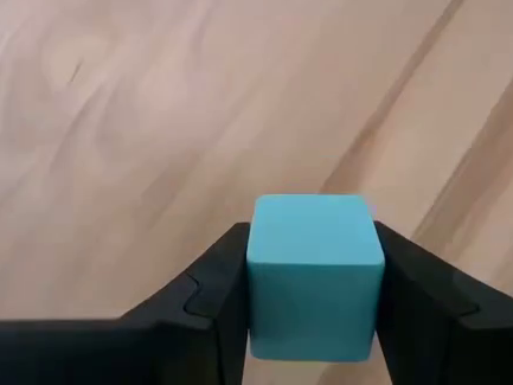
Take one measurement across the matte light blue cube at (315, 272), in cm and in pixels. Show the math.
Real size ≈ 4.2 cm
Edges: (315, 194), (315, 360)
Size in pixels = 360 - 194 = 166 px
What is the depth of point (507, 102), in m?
0.178
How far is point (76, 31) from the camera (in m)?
0.138
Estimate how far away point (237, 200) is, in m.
0.153
